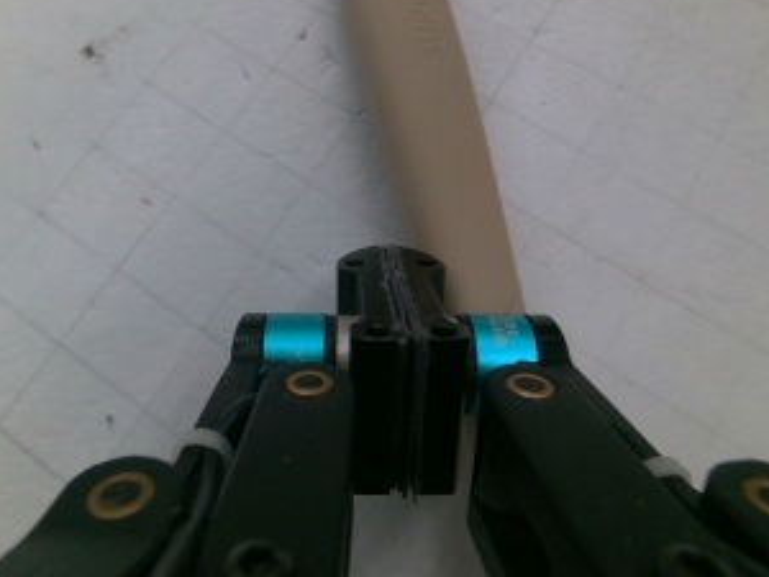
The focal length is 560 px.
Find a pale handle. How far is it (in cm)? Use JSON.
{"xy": [408, 47], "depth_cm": 10.0}
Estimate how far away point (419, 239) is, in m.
0.096
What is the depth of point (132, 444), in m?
0.110
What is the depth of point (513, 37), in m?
0.133
